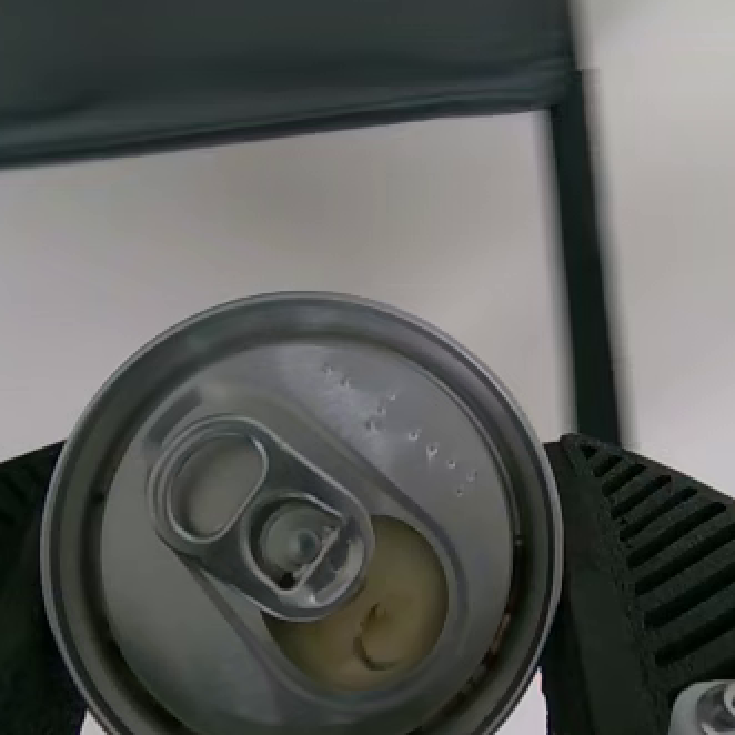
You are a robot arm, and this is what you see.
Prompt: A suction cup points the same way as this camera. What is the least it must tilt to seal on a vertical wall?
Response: 75 degrees

